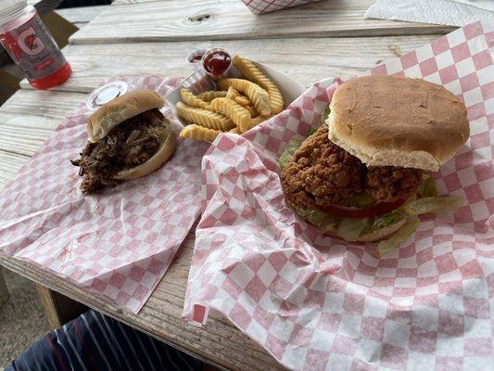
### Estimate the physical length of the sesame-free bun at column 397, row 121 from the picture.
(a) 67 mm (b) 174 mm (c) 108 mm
c

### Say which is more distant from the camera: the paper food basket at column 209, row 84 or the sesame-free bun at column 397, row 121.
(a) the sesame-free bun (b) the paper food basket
b

